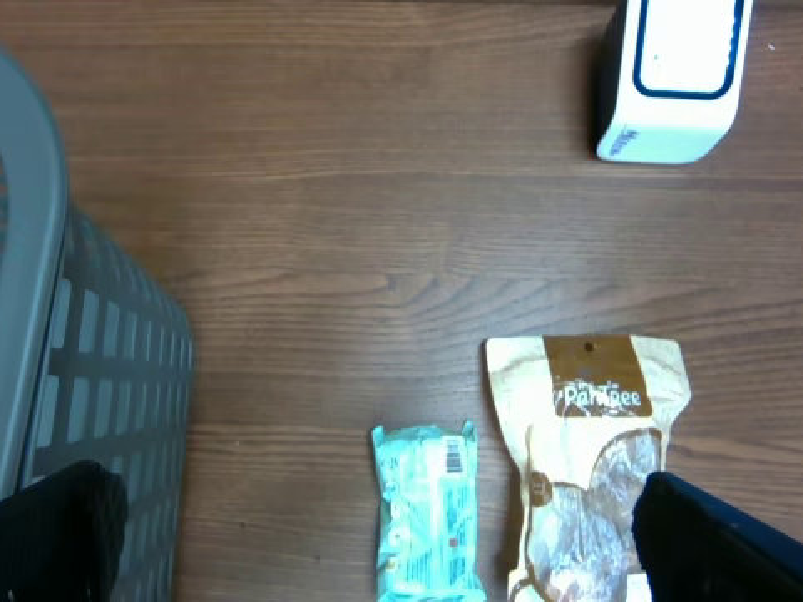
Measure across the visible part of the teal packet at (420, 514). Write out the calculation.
Physical size ≈ 6.8 cm
Opposite edges: (380, 517), (476, 511)
Size in pixels = √((476 − 380)² + (517 − 511)²) = 96 px
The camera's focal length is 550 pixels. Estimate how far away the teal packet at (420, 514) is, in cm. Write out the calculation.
Distance from the camera = focal length × physical size ÷ size in pixels = 550 × 6.8 ÷ 96 = 39.0 cm
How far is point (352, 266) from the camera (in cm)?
44.2
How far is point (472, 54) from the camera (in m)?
0.474
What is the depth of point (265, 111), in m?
0.468
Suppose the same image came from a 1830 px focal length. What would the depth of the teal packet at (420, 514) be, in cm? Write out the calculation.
Distance from the camera = focal length × physical size ÷ size in pixels = 1830 × 6.8 ÷ 96 = 129.6 cm
